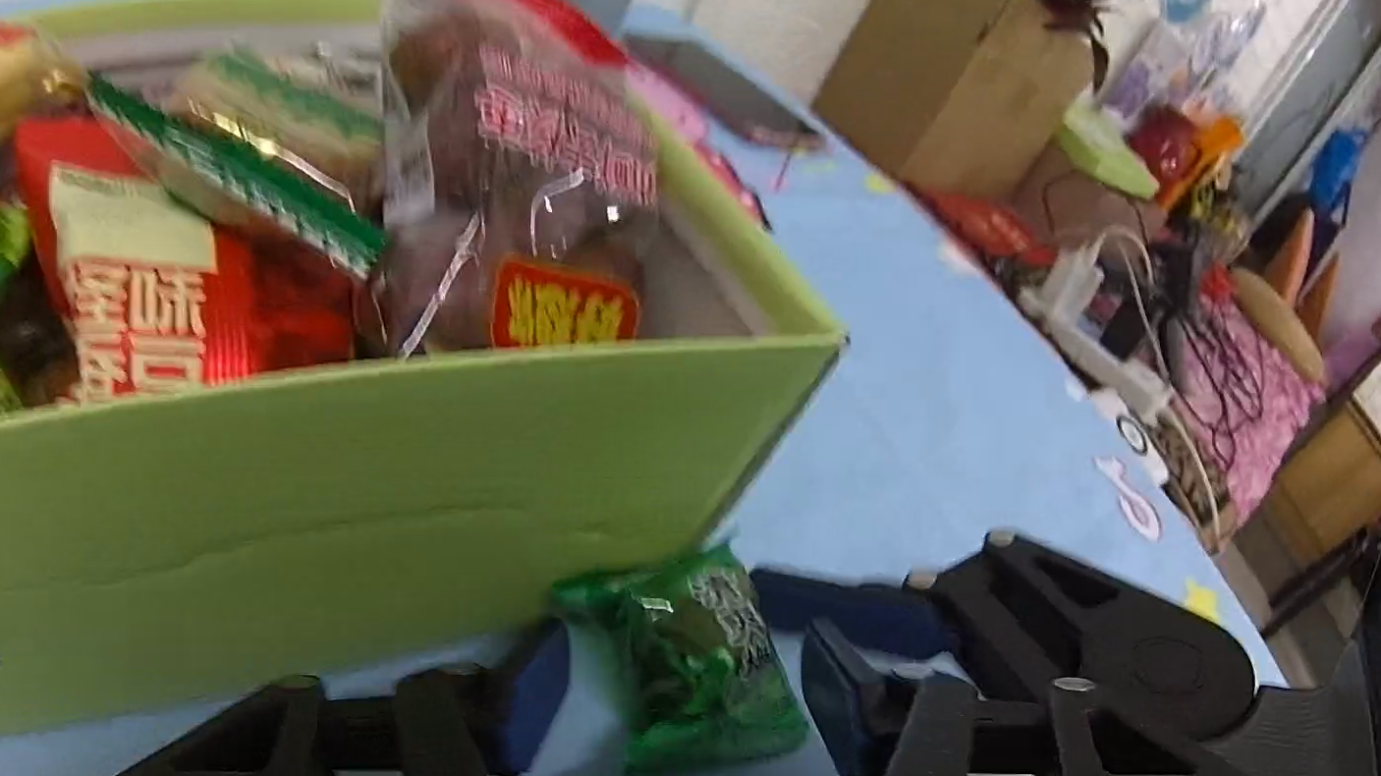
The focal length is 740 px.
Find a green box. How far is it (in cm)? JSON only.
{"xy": [162, 549], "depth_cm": 8.4}
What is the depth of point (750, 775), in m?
0.17
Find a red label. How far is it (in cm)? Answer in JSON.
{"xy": [543, 302], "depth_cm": 12.7}
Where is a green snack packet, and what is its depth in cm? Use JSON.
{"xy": [713, 695], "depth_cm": 15.0}
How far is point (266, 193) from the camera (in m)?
0.10
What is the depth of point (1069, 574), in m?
0.17
